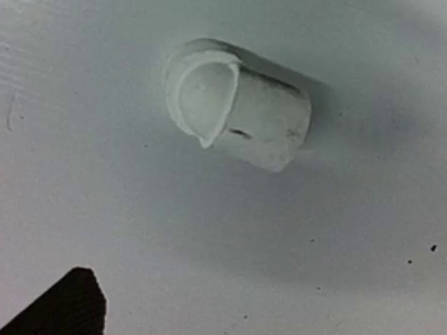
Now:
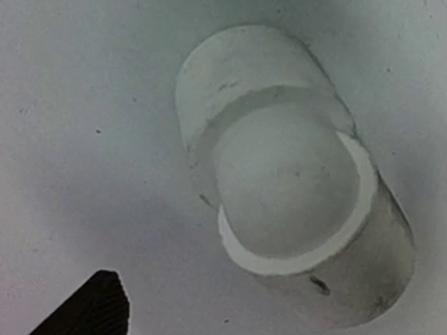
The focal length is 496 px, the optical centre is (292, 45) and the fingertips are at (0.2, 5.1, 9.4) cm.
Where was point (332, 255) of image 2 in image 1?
[228, 112]
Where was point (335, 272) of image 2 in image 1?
[239, 120]
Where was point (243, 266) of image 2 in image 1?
[205, 146]
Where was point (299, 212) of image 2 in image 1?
[209, 103]
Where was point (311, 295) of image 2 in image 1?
[243, 143]
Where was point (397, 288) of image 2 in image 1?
[297, 121]
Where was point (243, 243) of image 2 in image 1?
[198, 133]
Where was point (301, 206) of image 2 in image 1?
[209, 100]
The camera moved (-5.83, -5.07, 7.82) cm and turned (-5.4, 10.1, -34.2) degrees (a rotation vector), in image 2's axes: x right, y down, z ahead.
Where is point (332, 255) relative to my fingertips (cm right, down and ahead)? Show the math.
In image 1: (228, 112)
Lens distortion: significant, but it mostly cancels in the depth
Without the rotation = (228, 112) rotated by (5.4, -10.1, 34.2) degrees = (127, -6)
Shift in y = -6 - 255 = -261 px
Pixels from centre = -6 - 45 = -51 px
Depth = (focal length · move down - pixels from centre · move ahead) / shift = (496 · (-5.07) - (-51) · 7.82) / (-261) = (-2514.72 - (-398.82)) / (-261) = -2115.9 / (-261) = 8.1 cm
Right of the camera ≈ 0.7 cm
Down from the camera ≈ 3.6 cm
From the fingertips = (right, down, depth) - fingertips = (0.7, 3.6, 8.1) - (0.2, 5.1, 9.4) = (0.5, -1.5, -1.3) cm
Between the fingers? no
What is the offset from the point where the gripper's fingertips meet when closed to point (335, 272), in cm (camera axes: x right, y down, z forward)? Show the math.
In image 1: (239, 120)
Lens distortion: significant, but it mostly cancels in the depth
Without the rotation = (239, 120) rotated by (5.4, -10.1, 34.2) degrees = (133, 7)
Shift in y = 7 - 272 = -265 px
Pixels from centre = 7 - 45 = -38 px
Depth = (focal length · move down - pixels from centre · move ahead) / shift = (496 · (-5.07) - (-38) · 7.82) / (-265) = (-2514.72 - (-297.16)) / (-265) = -2217.56 / (-265) = 8.4 cm
Right of the camera ≈ 0.8 cm
Down from the camera ≈ 4.1 cm
From the fingertips = (right, down, depth) - fingertips = (0.8, 4.1, 8.4) - (0.2, 5.1, 9.4) = (0.6, -1.0, -1.0) cm
Between the fingers? maybe
